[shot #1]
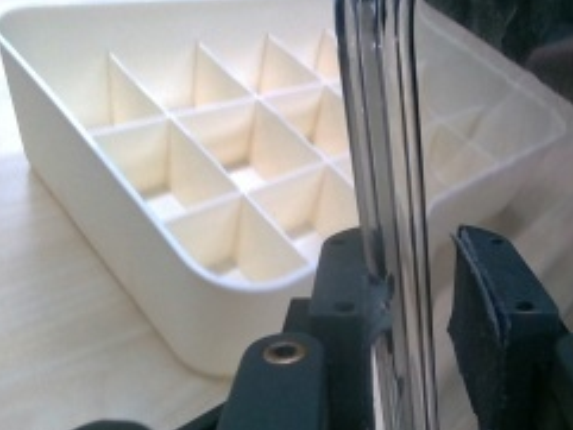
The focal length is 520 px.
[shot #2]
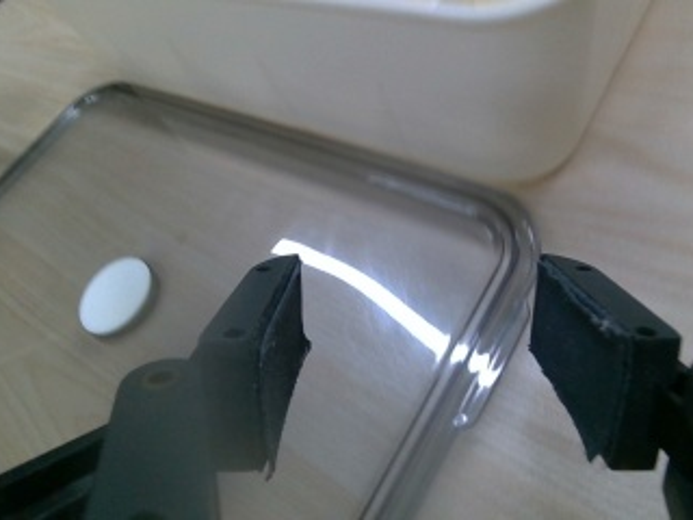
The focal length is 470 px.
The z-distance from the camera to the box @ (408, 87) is fifteen centimetres.
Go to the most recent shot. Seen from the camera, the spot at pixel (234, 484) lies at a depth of fifteen centimetres.
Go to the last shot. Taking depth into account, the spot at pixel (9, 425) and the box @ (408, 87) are twenty centimetres apart.
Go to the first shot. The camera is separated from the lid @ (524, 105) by seventeen centimetres.
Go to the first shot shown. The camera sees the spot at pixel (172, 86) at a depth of thirty-five centimetres.
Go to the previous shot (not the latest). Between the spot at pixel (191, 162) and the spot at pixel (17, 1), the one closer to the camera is the spot at pixel (191, 162).
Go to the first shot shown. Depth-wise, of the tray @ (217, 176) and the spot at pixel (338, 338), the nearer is the spot at pixel (338, 338).
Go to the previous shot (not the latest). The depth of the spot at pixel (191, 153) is twenty-eight centimetres.
